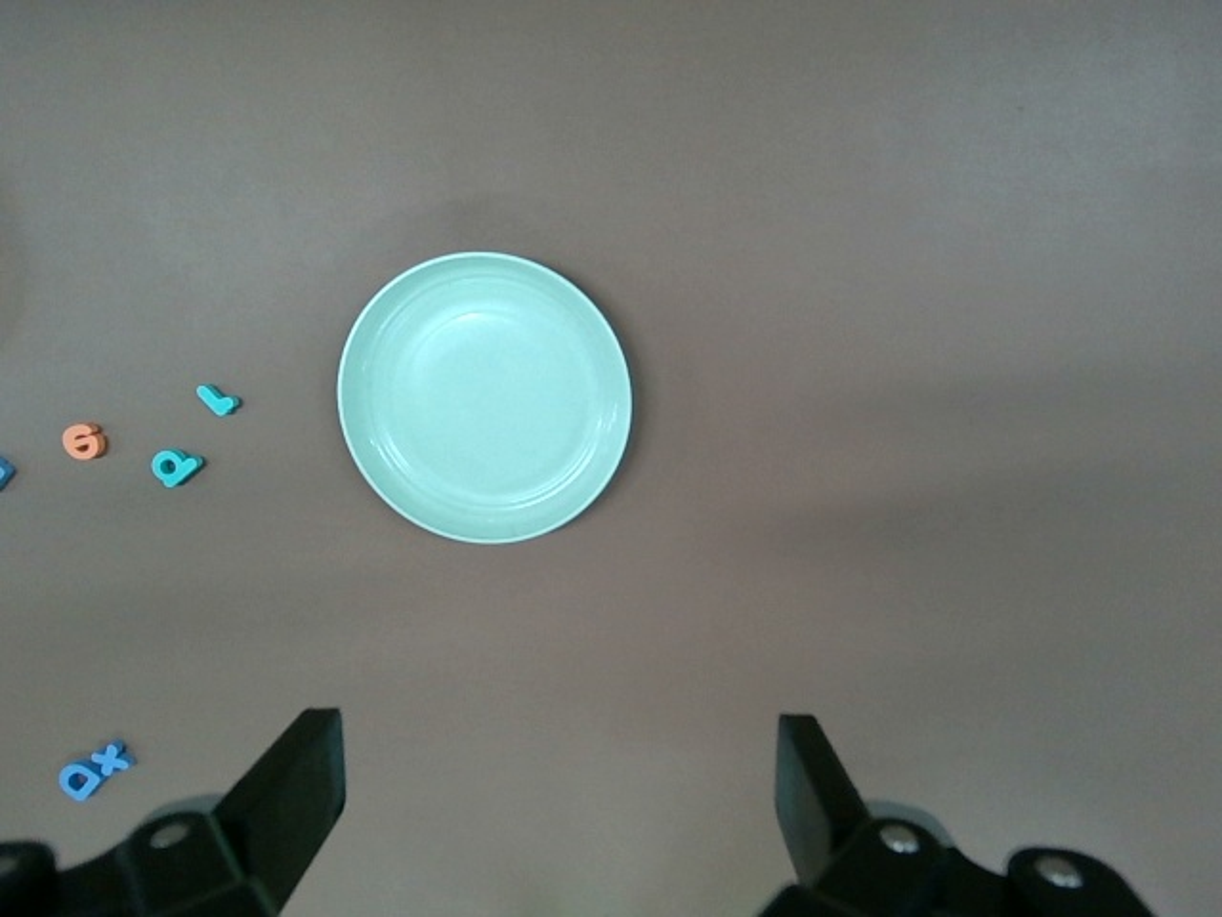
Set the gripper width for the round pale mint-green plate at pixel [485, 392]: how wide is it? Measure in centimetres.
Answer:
19.7 cm
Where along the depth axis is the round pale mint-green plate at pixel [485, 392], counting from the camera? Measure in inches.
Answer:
20.4 in
